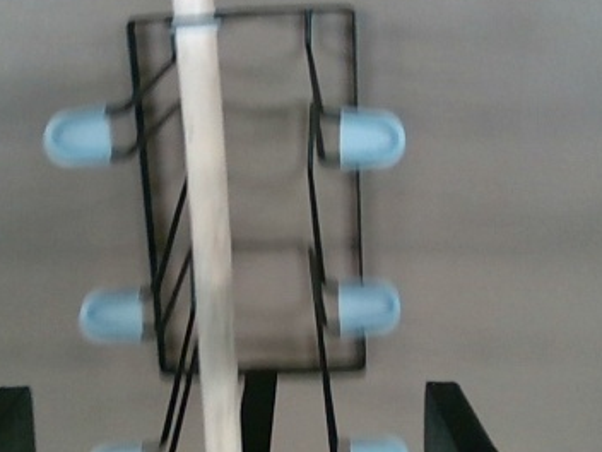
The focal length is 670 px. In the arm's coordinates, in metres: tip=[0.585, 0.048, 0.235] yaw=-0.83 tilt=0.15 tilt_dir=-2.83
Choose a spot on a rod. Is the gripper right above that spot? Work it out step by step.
Rod: at (209, 274)
Going straight down, the gripper lands at: (280, 162)
Gap right in the image ~ -0.014 m
Gap up in the image ~ 0.006 m, ignoring height (the point only appears below the landing spot because of the viewpoint)
Image right, in the arm's axes = (cos(yaw), sin(yaw)) = (cos(-0.83), sin(-0.83)) = (0.675, -0.738)
Image up, in the arm's axes = (-sin(yaw), cos(yaw)) = (0.738, 0.675)
Move = gap right * image right + gap up * image up = -0.014 * (0.675, -0.738) + 0.006 * (0.738, 0.675) = (-0.005, 0.014) m
Target = tip + move = (0.585, 0.048) + (-0.005, 0.014) = (0.580, 0.062) m
Distance to move = sqrt((-0.005)**2 + 0.014**2) = 0.015 m
Lined up (within 0.02 m)? 0.015 < 0.02, so yes
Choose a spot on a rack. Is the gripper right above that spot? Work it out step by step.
Rack: at (243, 190)
Going straight down, the gripper lands at: (280, 162)
Gap right in the image ~ -0.023 m
Gap up in the image ~ -0.017 m
Image right, in the arm's axes = (cos(yaw), sin(yaw)) = (cos(-0.83), sin(-0.83)) = (0.675, -0.738)
Image up, in the arm's axes = (-sin(yaw), cos(yaw)) = (0.738, 0.675)
Move = gap right * image right + gap up * image up = -0.023 * (0.675, -0.738) + (-0.017) * (0.738, 0.675) = (-0.028, 0.005) m
Target = tip + move = (0.585, 0.048) + (-0.028, 0.005) = (0.557, 0.053) m
Distance to move = sqrt((-0.028)**2 + 0.005**2) = 0.028 m
Lined up (within 0.02 m)? 0.028 >= 0.02, so no
